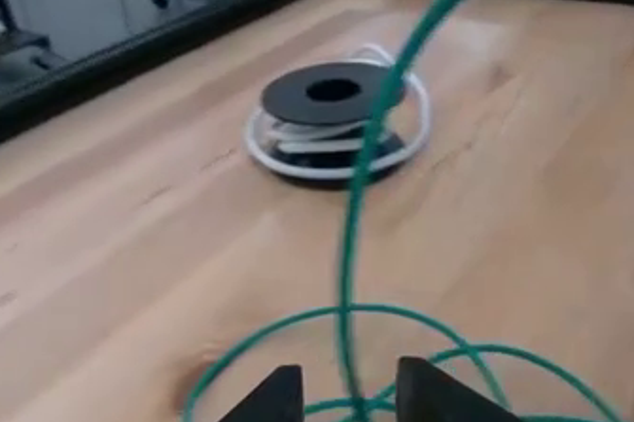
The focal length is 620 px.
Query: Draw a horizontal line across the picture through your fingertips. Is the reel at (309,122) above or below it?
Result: The reel at (309,122) appears above the fingertips in the picture.
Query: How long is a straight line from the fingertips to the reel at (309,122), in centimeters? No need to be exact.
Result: From the end effector fingertips to the reel at (309,122) it is 18cm.
